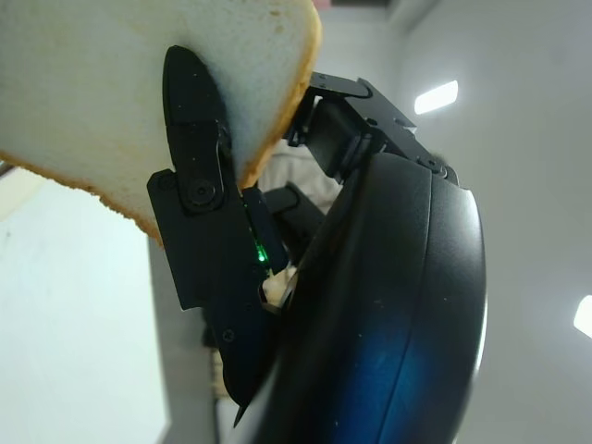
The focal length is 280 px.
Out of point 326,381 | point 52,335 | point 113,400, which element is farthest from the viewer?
point 113,400

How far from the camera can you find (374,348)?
0.172 ft

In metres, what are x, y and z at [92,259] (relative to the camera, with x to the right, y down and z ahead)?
(-0.287, 0.060, 0.409)

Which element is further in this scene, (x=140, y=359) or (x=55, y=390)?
(x=140, y=359)

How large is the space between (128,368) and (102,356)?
0.10 metres

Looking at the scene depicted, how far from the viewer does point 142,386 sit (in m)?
0.56

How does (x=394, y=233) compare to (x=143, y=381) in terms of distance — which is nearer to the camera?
(x=394, y=233)

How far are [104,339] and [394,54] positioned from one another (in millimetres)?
4305

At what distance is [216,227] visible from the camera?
0.07 metres

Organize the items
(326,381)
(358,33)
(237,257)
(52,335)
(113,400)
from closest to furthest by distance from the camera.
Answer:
(326,381) → (237,257) → (52,335) → (113,400) → (358,33)

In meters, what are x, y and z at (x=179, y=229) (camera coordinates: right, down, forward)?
(-0.029, 0.003, 0.074)

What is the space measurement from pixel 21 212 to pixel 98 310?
0.20 meters

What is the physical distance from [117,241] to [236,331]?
48.5cm

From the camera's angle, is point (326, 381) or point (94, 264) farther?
point (94, 264)

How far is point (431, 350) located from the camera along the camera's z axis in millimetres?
54

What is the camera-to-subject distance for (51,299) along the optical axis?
33.7cm

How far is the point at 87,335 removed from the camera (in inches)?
15.95

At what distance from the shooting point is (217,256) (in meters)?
0.07

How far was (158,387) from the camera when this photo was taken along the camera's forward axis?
0.63 metres

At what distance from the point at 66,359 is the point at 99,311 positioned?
3.09 inches

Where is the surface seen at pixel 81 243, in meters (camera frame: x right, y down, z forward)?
(-0.286, 0.035, 0.384)

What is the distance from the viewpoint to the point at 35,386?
315 mm

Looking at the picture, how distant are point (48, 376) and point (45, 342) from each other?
0.04 meters
